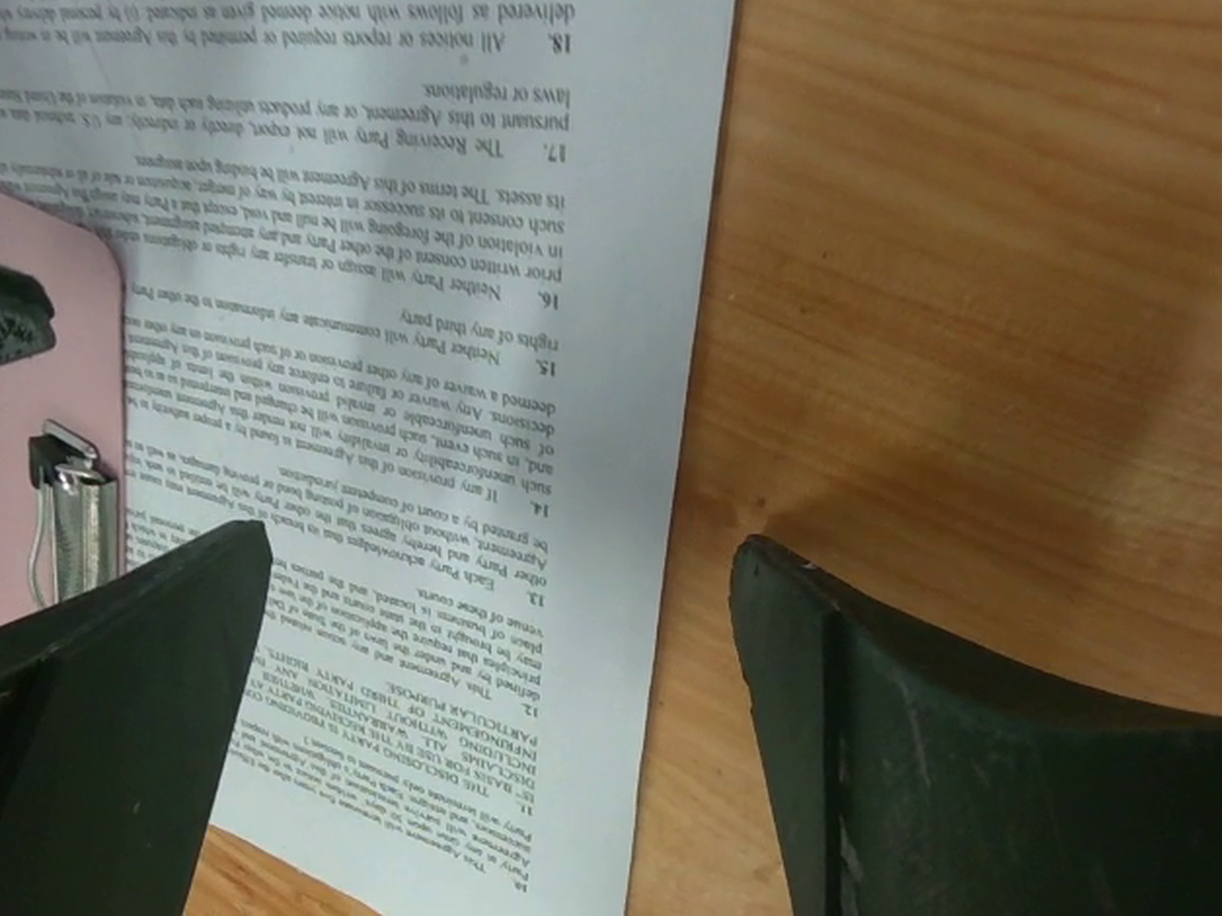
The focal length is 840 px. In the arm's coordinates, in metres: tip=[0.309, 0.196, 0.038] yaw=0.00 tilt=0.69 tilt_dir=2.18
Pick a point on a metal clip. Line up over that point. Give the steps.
Metal clip: pixel (76, 507)
Where the gripper would land: (547, 500)
Error right in the image ≈ -0.141 m
Error up in the image ≈ -0.024 m
Image right, in the arm's axes = (cos(yaw), sin(yaw)) = (cos(0.00), sin(0.00)) = (1.000, 0.000)
Image up, in the arm's axes = (-sin(yaw), cos(yaw)) = (0.000, 1.000)
Move = error right * image right + error up * image up = -0.141 * (1.000, 0.000) + (-0.024) * (0.000, 1.000) = (-0.141, -0.024) m
Target = tip + move = (0.309, 0.196) + (-0.141, -0.024) = (0.168, 0.172) m
Length of the move = sqrt((-0.141)^2 + (-0.024)^2) = 0.143 m
Lined up to begin with (within 0.02 m)? 0.143 >= 0.02, so no
